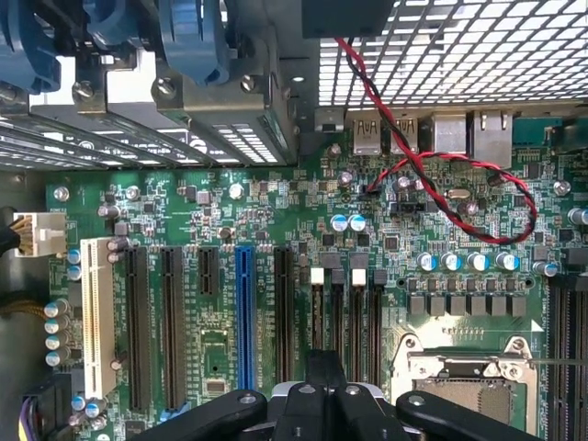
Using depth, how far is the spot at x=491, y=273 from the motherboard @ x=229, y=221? 0.144m
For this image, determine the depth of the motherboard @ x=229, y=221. 0.200m
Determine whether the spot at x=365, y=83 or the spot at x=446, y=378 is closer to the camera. The spot at x=365, y=83
